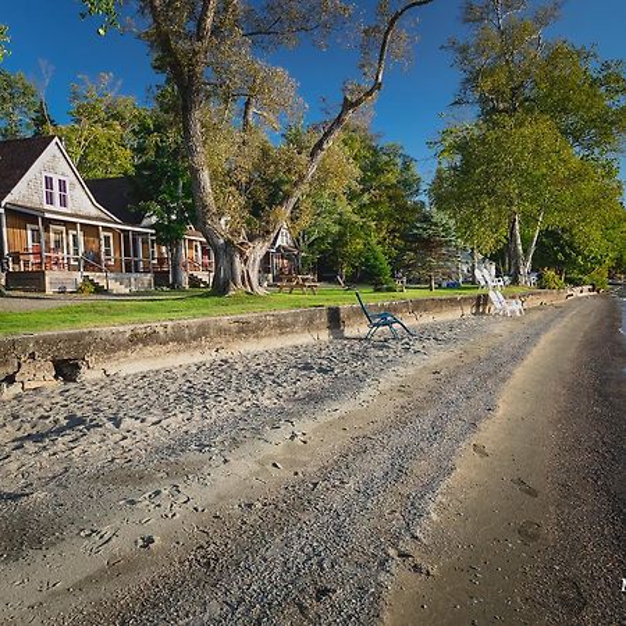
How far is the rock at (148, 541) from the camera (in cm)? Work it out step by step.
Endpoints: (134, 541), (158, 541)
Physical size ≈ 13.9 cm
Size in pixels = 158 - 134 = 24 px
Focal length ≈ 480 px
Depth = focal length · physical size / size in pixels = 480 · 13.9 / 24 = 278.0 cm
